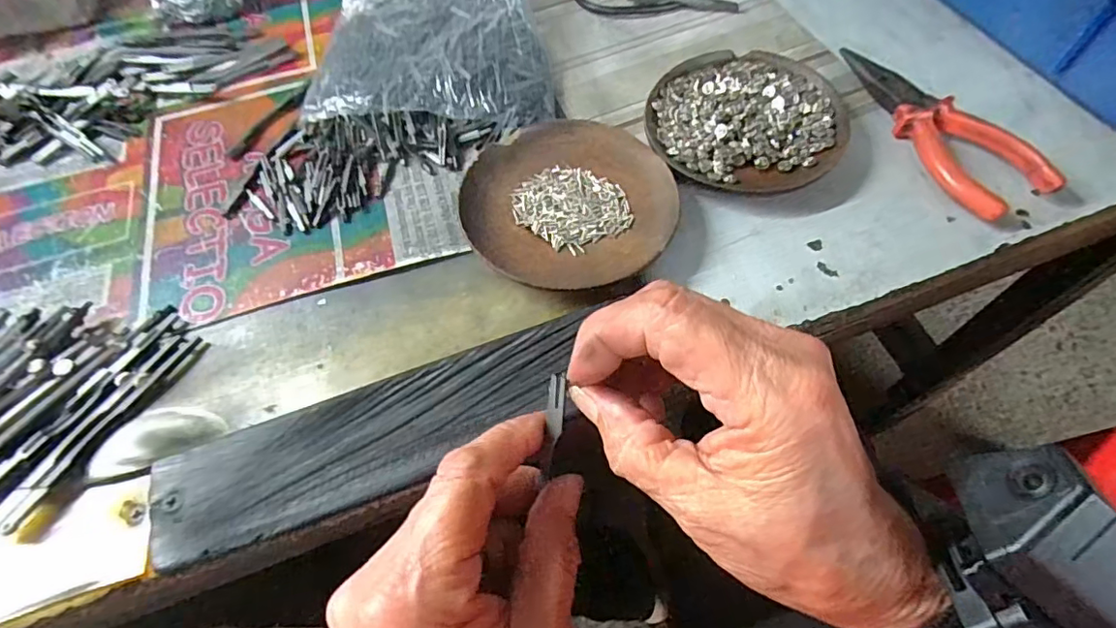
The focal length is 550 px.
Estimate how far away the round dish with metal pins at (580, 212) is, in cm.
30.2
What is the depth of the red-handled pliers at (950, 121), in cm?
32.4
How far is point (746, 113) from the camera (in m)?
0.319
